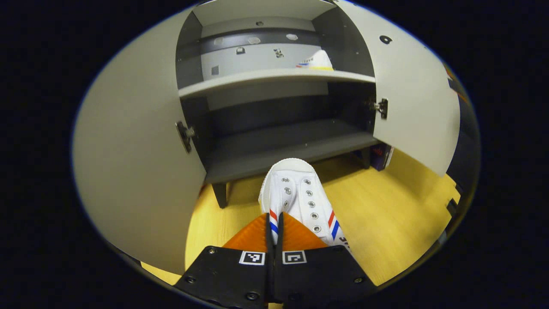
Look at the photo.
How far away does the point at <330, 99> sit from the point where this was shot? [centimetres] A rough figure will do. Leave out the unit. 48
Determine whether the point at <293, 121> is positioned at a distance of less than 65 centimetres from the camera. Yes.
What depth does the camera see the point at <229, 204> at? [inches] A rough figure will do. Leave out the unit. 13
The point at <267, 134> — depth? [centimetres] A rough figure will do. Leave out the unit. 43
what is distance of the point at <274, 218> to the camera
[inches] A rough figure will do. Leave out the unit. 5
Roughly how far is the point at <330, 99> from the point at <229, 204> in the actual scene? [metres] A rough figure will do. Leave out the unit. 0.56
